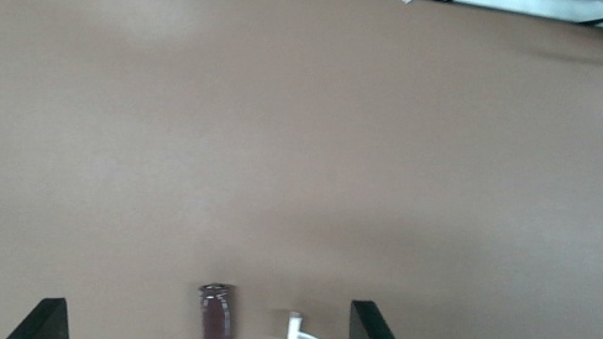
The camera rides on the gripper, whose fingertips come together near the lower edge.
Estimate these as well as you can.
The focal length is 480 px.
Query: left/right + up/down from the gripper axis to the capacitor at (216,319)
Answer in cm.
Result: Move 1.1 cm to the left and 12.8 cm down.
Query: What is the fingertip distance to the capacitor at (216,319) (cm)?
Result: My estimate: 30.6 cm.
